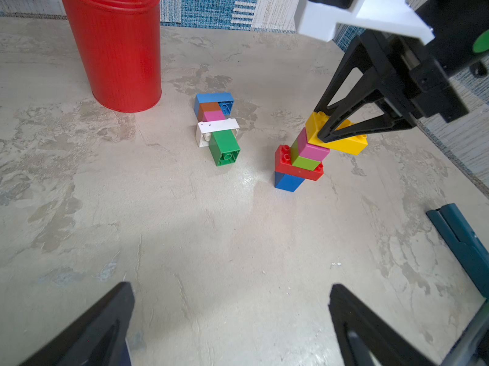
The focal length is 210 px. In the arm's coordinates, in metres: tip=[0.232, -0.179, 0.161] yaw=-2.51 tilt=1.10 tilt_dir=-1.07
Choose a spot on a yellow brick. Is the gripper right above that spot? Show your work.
Yellow brick: at (342, 143)
Where the gripper would land: (196, 313)
Error right in the picture ~ 0.141 m
Error up in the picture ~ 0.154 m
Picture right, in the arm's axes = (cos(yaw), sin(yaw)) = (cos(-2.51), sin(-2.51)) = (-0.807, -0.590)
Picture up, in the arm's axes = (-sin(yaw), cos(yaw)) = (0.590, -0.807)
Move = error right * picture right + error up * picture up = 0.141 * (-0.807, -0.590) + 0.154 * (0.590, -0.807) = (-0.023, -0.207) m
New position = tip + move = (0.232, -0.179) + (-0.023, -0.207) = (0.209, -0.386) m
Length of the move = sqrt((-0.023)**2 + (-0.207)**2) = 0.208 m
Lined up (within 0.02 m)? 0.208 >= 0.02, so no
